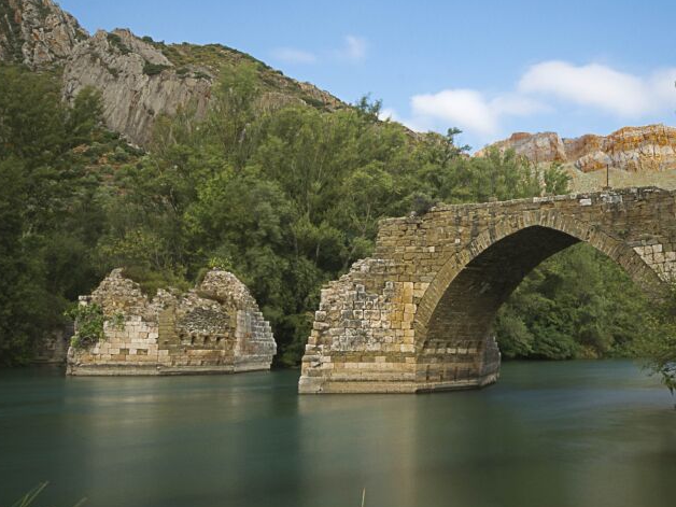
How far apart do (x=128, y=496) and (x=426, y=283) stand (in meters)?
11.4

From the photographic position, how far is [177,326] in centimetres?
2828

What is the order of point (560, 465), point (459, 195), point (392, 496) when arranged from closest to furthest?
point (392, 496), point (560, 465), point (459, 195)

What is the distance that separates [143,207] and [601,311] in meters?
20.9

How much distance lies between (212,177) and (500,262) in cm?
1639

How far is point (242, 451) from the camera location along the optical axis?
13.1 metres

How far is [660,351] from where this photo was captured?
36.9 ft

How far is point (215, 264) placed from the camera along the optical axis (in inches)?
1204

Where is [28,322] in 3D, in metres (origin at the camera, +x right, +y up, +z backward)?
(-11.35, -2.53, -32.76)

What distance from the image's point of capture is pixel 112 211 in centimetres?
3757

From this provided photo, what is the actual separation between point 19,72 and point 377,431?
2842 cm

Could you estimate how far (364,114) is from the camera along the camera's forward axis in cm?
3881

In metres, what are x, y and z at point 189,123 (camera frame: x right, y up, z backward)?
(-6.58, 5.90, -39.23)

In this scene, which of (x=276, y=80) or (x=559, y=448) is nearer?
(x=559, y=448)

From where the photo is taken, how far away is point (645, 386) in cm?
2487

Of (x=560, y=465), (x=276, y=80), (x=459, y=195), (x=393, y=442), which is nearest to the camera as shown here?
(x=560, y=465)

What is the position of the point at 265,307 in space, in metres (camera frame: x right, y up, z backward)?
(-2.60, -1.98, -32.11)

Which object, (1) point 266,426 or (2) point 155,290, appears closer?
(1) point 266,426

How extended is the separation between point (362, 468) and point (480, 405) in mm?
8686

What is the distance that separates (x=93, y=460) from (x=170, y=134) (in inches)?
1072

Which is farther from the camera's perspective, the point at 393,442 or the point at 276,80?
the point at 276,80

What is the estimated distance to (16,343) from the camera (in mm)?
32396

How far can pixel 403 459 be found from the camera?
40.3 ft
